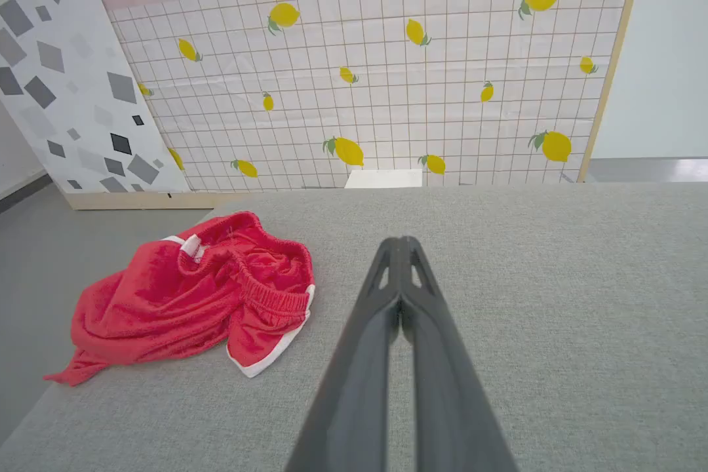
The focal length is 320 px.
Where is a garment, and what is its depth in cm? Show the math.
Position in the image: (212, 286)
Edge pixels: (77, 303), (314, 291)
Size in the image = sqrt((314 - 77)^2 + (303 - 291)^2) = 237 px
True size ≈ 20.5 cm
Depth = focal length * true size / size in the image = 320 * 20.5 / 237 = 27.7 cm
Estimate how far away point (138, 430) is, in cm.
22.0
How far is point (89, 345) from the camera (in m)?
0.250
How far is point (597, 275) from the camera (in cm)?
28.6
